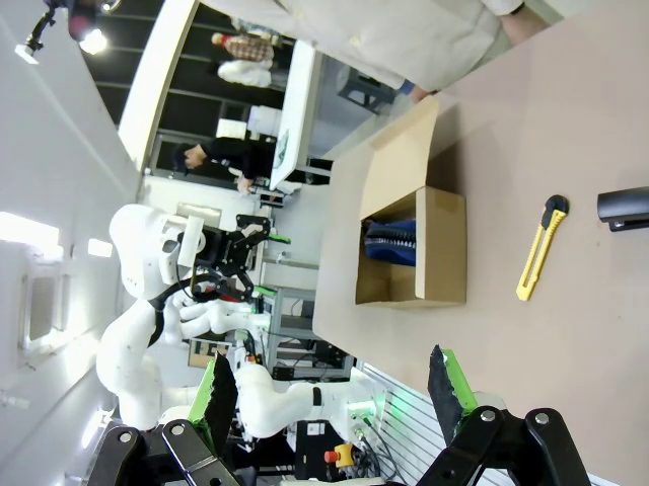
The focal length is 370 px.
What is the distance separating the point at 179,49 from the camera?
21.042 ft

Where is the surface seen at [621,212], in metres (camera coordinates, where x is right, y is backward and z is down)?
(0.292, -0.279, -0.039)

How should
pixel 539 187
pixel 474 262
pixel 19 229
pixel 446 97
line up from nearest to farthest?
pixel 539 187 < pixel 474 262 < pixel 446 97 < pixel 19 229

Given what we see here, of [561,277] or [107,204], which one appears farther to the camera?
[107,204]

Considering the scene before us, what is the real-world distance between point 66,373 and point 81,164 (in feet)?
6.793

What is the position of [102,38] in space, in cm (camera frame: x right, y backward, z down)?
(-327.6, -413.4, -316.3)

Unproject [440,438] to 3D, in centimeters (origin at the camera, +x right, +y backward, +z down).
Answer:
(26.6, -74.3, 42.6)

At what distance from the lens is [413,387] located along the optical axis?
0.663 m

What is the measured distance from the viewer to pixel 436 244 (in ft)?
1.879

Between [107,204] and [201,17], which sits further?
[201,17]

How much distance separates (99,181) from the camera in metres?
3.704

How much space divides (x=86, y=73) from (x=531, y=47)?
3.460 metres

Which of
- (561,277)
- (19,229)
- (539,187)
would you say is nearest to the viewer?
(561,277)

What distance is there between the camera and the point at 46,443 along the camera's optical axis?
221.6 cm

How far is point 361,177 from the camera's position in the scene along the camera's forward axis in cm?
101.7

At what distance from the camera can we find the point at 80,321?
11.164 feet

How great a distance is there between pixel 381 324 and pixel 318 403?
34.8 cm

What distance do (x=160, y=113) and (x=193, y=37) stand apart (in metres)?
1.998

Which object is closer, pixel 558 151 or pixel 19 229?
pixel 558 151

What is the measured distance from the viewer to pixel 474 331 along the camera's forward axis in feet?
1.767

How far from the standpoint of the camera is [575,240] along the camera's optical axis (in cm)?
38.2

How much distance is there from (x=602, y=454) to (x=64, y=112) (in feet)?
11.318

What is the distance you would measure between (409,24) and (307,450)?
212.5 centimetres
